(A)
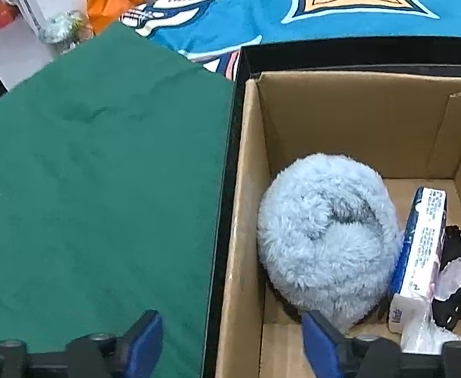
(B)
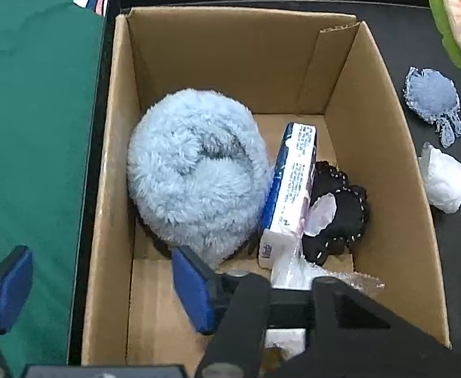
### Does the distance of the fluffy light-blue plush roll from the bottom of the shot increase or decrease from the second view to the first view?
decrease

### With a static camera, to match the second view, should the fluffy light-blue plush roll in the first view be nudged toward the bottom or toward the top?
toward the top

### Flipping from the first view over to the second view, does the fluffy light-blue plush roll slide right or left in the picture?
left

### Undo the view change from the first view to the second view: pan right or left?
left

